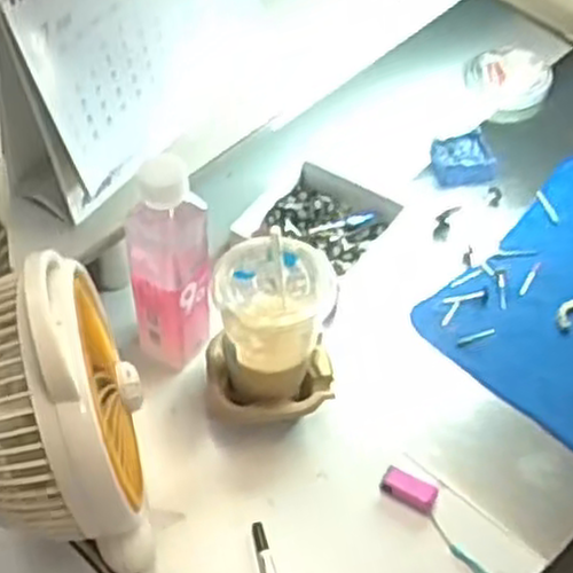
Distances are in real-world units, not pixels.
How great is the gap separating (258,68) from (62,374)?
1.431 ft

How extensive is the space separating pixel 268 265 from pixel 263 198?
0.848 ft

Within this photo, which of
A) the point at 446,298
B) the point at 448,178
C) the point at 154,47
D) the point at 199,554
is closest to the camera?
the point at 199,554

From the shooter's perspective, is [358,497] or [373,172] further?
[373,172]

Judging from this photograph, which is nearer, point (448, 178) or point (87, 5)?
point (87, 5)

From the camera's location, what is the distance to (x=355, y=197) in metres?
0.963

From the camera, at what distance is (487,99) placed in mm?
1118

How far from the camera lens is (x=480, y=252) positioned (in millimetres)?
949

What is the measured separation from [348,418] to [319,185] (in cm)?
28.7

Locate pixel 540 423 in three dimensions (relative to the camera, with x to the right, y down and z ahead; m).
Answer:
(0.230, 0.128, 0.813)

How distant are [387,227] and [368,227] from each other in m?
0.020

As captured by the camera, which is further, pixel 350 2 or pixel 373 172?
pixel 373 172

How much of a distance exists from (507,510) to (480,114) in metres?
0.526

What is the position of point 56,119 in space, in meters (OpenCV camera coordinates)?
(-0.179, -0.127, 0.675)

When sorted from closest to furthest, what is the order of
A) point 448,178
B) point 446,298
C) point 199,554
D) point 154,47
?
point 199,554
point 154,47
point 446,298
point 448,178

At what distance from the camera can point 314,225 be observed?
0.948m

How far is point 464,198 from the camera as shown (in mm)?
1002

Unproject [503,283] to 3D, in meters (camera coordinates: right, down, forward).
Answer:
(0.214, 0.002, 0.914)

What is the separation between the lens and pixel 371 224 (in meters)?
0.940

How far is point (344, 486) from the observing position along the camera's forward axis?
0.756 meters

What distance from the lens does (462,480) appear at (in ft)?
2.527

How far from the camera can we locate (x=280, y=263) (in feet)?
2.261

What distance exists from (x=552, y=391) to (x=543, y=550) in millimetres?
152
